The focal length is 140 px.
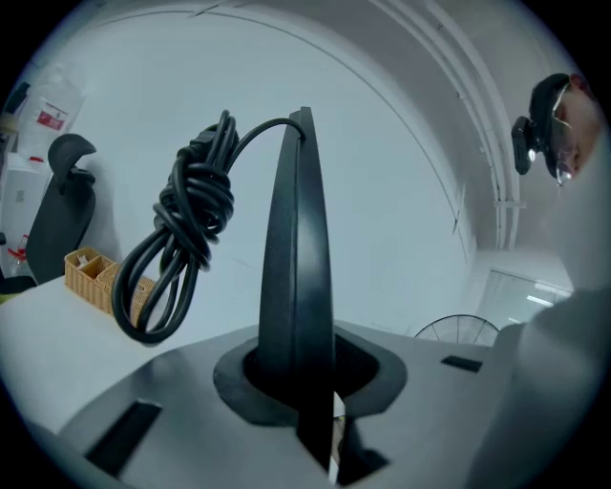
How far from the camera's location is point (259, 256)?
0.45 m

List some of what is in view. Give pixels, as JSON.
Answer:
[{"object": "wicker basket", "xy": [95, 282]}, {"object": "keyboard", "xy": [299, 238]}]

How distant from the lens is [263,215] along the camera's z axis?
432 mm

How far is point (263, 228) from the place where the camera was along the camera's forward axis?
438 millimetres

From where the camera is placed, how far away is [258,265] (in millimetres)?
451

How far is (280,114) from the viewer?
0.38 metres

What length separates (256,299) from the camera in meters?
0.46
